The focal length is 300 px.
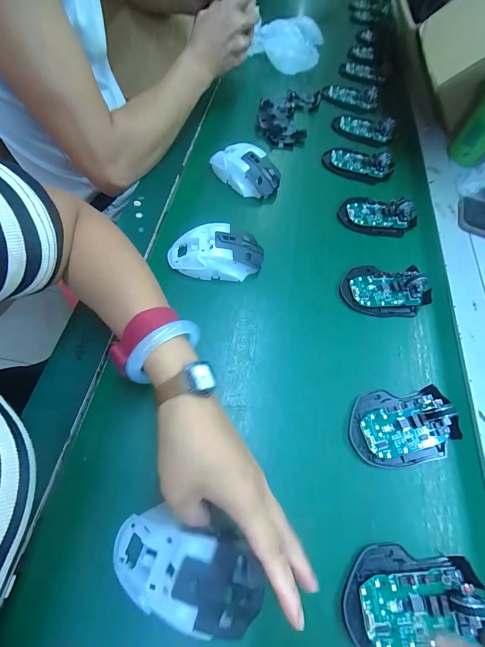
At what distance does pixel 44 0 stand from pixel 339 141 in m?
0.440

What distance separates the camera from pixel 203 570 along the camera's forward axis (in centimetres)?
20.7

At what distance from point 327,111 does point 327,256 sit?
363mm

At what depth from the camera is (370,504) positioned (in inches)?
10.89

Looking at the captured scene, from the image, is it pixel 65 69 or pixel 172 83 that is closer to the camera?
pixel 65 69

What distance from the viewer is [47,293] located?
1041 millimetres

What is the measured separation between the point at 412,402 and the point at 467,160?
1.589ft

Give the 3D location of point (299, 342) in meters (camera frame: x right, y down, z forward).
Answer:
(0.068, 0.022, 0.350)

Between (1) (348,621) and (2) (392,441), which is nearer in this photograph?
(1) (348,621)

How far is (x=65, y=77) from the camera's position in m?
0.325

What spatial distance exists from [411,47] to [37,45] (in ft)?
1.870

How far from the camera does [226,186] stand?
1.495ft

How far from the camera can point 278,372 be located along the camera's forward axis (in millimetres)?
327

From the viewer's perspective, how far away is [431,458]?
0.299m

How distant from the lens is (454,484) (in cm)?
29.3

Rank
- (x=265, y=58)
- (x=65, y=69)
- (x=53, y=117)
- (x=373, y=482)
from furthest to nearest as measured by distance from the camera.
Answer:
(x=265, y=58), (x=53, y=117), (x=65, y=69), (x=373, y=482)

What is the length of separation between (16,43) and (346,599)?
60.5 centimetres

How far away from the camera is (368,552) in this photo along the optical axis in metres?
0.257

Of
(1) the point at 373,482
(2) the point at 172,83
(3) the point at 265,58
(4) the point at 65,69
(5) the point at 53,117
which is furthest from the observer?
(3) the point at 265,58

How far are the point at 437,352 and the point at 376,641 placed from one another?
279 mm

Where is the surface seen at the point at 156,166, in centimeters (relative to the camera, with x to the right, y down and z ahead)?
(-13.3, -24.3, 46.0)

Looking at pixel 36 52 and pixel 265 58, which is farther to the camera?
pixel 265 58

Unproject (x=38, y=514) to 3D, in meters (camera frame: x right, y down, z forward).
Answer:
(-0.172, 0.161, 0.250)
